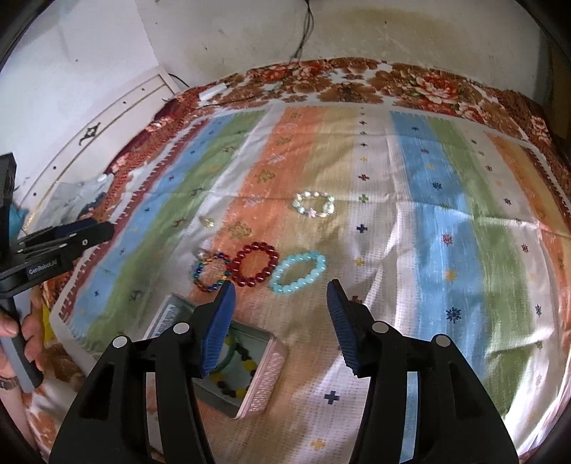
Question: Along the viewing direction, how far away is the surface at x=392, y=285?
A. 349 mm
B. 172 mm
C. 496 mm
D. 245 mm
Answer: D

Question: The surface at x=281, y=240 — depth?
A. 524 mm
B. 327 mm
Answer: B

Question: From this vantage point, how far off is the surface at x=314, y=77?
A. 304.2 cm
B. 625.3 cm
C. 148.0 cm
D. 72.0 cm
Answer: D

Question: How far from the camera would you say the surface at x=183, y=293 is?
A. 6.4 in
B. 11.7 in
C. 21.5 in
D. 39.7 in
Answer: B

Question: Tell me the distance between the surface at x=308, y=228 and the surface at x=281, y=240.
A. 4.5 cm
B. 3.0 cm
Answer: A

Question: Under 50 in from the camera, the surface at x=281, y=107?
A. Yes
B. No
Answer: A

